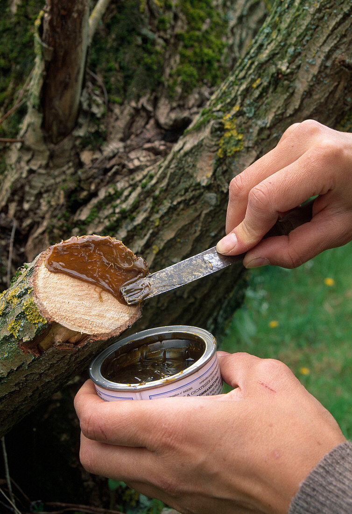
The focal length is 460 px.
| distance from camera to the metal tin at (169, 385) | 281 millimeters |
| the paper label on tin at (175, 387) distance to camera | 283 millimeters |
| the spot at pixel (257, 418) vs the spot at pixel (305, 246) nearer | the spot at pixel (257, 418) |
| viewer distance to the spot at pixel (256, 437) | 273 millimeters |
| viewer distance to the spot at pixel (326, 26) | 399 millimeters |
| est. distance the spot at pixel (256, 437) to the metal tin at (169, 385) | 60 millimeters |
